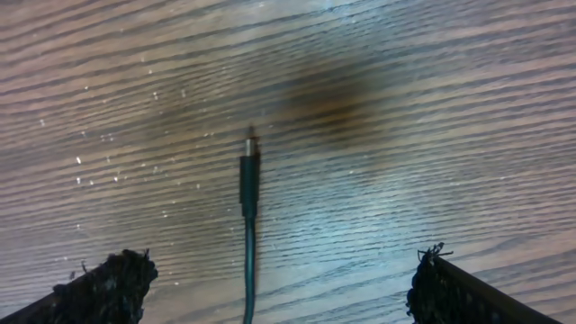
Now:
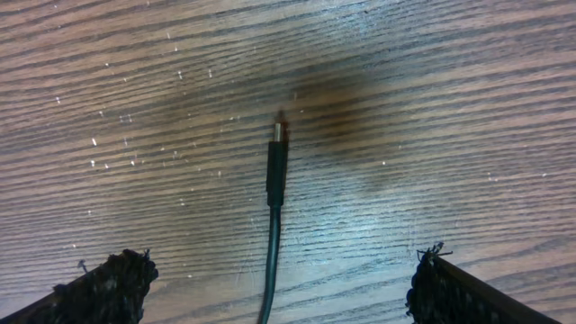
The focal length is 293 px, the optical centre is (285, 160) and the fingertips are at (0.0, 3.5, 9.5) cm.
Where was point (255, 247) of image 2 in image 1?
[236, 254]
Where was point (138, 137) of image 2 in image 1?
[119, 154]
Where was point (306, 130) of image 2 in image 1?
[277, 144]
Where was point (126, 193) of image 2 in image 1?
[112, 208]
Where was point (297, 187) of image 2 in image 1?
[271, 197]
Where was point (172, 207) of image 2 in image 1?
[156, 219]
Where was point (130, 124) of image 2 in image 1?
[111, 143]
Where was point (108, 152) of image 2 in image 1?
[92, 169]
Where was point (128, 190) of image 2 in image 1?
[113, 204]
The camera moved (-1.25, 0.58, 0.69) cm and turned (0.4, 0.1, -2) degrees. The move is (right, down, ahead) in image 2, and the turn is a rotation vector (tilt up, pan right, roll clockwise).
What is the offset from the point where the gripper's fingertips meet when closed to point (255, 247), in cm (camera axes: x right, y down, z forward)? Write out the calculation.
In image 1: (236, 254)
Lens distortion: small
With the camera's turn undone = (236, 254) rotated by (-0.4, -0.1, 2) degrees = (232, 255)
Shift in x = 232 - 255 = -23 px
Pixels from centre = 232 - 285 = -53 px
Depth = (focal length * move right - pixels from centre * move ahead) / shift = (293 * (-1.25) - (-53) * 0.69) / (-23) = (-366.25 - (-36.57)) / (-23) = -329.68 / (-23) = 14.3 cm
Right of the camera = (x - centre x) * depth / focal length = (255 - 285) * 14.3 / 293 = -1.5 cm
Down from the camera = (y - centre y) * depth / focal length = (247 - 160) * 14.3 / 293 = 4.2 cm
From the fingertips = (right, down, depth) - fingertips = (-1.5, 4.2, 14.3) - (0.0, 3.5, 9.5) = (-1.5, 0.7, 4.8) cm
Would closing now pinch that exact spot? no
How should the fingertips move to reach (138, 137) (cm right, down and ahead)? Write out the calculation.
In image 1: (119, 154)
Lens distortion: small
With the camera's turn undone = (119, 154) rotated by (-0.4, -0.1, 2) degrees = (119, 150)
Shift in x = 119 - 138 = -19 px
Pixels from centre = 119 - 285 = -166 px
Depth = (focal length * move right - pixels from centre * move ahead) / shift = (293 * (-1.25) - (-166) * 0.69) / (-19) = (-366.25 - (-114.54)) / (-19) = -251.71 / (-19) = 13.2 cm
Right of the camera = (x - centre x) * depth / focal length = (138 - 285) * 13.2 / 293 = -6.6 cm
Down from the camera = (y - centre y) * depth / focal length = (137 - 160) * 13.2 / 293 = -1.0 cm
From the fingertips = (right, down, depth) - fingertips = (-6.6, -1.0, 13.2) - (0.0, 3.5, 9.5) = (-6.6, -4.5, 3.7) cm
Would closing now pinch that exact spot? no
